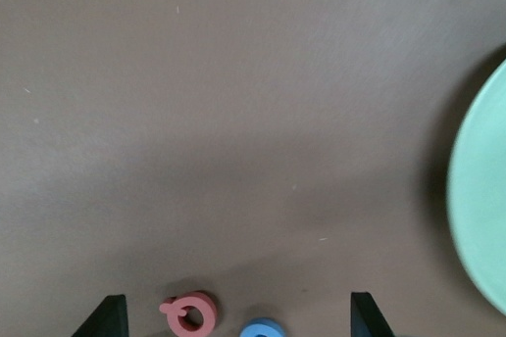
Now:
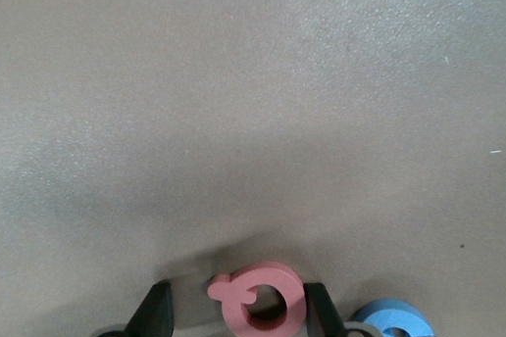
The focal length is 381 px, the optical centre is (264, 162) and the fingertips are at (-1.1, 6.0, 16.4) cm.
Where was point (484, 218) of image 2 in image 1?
[316, 276]
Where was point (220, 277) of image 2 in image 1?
[166, 300]
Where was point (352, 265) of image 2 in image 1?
[244, 294]
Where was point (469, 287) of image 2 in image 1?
[308, 316]
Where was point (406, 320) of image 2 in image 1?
[270, 333]
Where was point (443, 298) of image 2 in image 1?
[294, 321]
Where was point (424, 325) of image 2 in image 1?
[279, 336]
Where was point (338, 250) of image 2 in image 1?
[236, 283]
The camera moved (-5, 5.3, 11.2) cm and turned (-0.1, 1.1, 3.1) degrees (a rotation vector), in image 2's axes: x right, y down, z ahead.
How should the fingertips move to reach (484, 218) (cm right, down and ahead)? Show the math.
Match in image 1: (316, 276)
Lens distortion: small
Without the rotation = (316, 276) rotated by (0.1, -1.1, -3.1) degrees = (315, 272)
Shift in x = 315 - 484 = -169 px
Pixels from centre = 315 - 264 = 51 px
Depth = (focal length × move right - pixels from centre × move ahead) / shift = (381 × (-5) - 51 × 11.2) / (-169) = (-1905 - 571.2) / (-169) = -2476.2 / (-169) = 14.7 cm
Right of the camera ≈ 8.7 cm
Down from the camera ≈ 2.2 cm
From the fingertips = (right, down, depth) - fingertips = (8.7, 2.2, 14.7) - (-1.1, 6.0, 16.4) = (9.8, -3.8, -1.7) cm
Between the fingers? no
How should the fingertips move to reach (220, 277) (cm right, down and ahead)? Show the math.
Match in image 1: (166, 300)
Lens distortion: small
Without the rotation = (166, 300) rotated by (0.1, -1.1, -3.1) degrees = (166, 305)
Shift in x = 166 - 220 = -54 px
Pixels from centre = 166 - 264 = -98 px
Depth = (focal length × move right - pixels from centre × move ahead) / shift = (381 × (-5) - (-98) × 11.2) / (-54) = (-1905 - (-1097.6)) / (-54) = -807.4 / (-54) = 15.0 cm
Right of the camera = (x - centre x) × depth / focal length = (220 - 264) × 15.0 / 381 = -1.7 cm
Down from the camera = (y - centre y) × depth / focal length = (277 - 162) × 15.0 / 381 = 4.5 cm
From the fingertips = (right, down, depth) - fingertips = (-1.7, 4.5, 15.0) - (-1.1, 6.0, 16.4) = (-0.6, -1.5, -1.4) cm
Between the fingers? maybe
